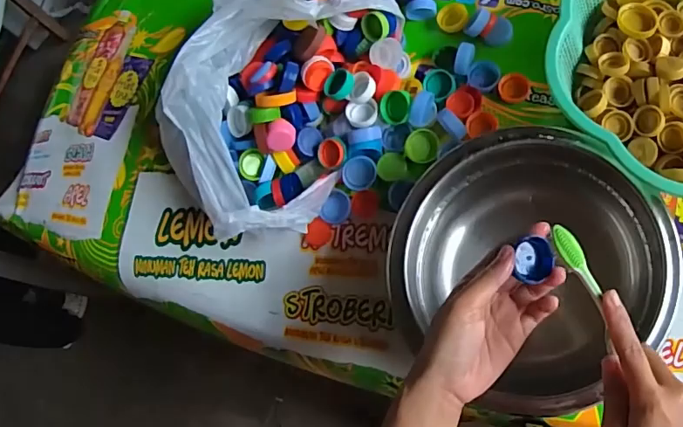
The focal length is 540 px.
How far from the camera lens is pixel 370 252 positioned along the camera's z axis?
511 mm

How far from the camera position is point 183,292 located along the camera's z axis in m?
0.57

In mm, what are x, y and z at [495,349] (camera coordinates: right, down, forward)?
(101, 93, 347)

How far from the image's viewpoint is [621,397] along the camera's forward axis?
0.28m

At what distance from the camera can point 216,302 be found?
55.3 cm

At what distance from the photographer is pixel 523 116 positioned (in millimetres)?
492

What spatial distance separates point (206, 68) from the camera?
0.53 metres

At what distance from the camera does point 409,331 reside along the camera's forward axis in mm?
414

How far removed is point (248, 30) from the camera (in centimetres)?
52.8

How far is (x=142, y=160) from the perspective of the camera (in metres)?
0.63
